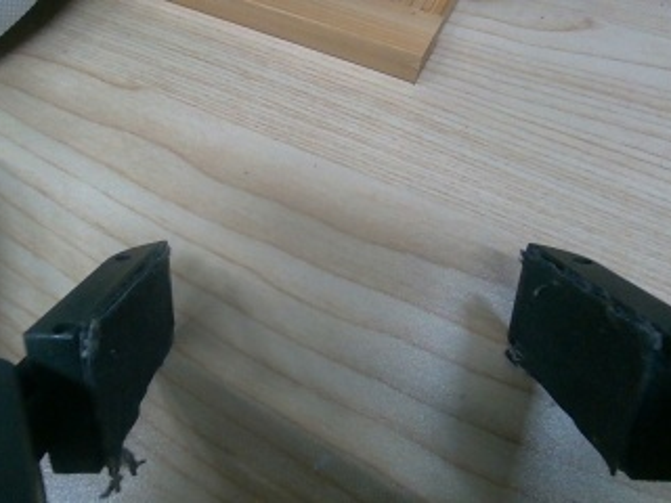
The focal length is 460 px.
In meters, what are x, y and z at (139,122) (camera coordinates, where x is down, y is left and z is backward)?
(-0.038, 0.058, -0.131)

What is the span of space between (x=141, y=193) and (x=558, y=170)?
0.115 metres

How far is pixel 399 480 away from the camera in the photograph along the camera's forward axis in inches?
3.61

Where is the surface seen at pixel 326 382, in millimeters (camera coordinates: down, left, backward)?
(29, 2, -100)

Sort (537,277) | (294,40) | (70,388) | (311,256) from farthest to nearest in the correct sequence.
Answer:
(294,40) → (311,256) → (537,277) → (70,388)

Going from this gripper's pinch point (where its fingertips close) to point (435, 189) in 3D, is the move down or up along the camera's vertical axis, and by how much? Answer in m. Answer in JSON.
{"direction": "up", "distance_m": 0.023}

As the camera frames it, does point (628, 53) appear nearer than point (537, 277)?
No

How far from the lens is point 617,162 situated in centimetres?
13.3

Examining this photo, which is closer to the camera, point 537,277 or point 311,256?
point 537,277

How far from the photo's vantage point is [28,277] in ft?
0.348

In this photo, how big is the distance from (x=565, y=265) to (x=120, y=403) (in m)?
0.076

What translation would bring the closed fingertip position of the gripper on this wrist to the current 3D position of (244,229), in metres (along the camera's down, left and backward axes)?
(-0.012, 0.023, -0.003)

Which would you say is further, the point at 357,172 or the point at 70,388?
the point at 357,172

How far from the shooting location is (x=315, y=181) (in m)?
0.125

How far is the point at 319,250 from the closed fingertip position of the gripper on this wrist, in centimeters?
0.8

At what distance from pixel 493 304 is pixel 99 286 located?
0.086 metres

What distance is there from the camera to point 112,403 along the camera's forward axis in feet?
0.215

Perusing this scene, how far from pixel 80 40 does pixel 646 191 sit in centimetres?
17.9

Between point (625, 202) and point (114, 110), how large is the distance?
14.7 centimetres

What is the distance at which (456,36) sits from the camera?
6.14 inches

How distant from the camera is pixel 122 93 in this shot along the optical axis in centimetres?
13.6

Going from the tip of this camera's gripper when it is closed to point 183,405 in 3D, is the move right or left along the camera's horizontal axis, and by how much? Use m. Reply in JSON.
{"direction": "left", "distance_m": 0.032}

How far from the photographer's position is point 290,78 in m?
0.143

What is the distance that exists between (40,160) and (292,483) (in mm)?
109

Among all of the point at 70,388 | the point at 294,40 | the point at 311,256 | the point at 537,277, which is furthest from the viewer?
the point at 294,40

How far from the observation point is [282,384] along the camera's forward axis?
9.9cm

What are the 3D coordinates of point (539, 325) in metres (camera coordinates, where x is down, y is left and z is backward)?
(0.013, -0.037, -0.085)
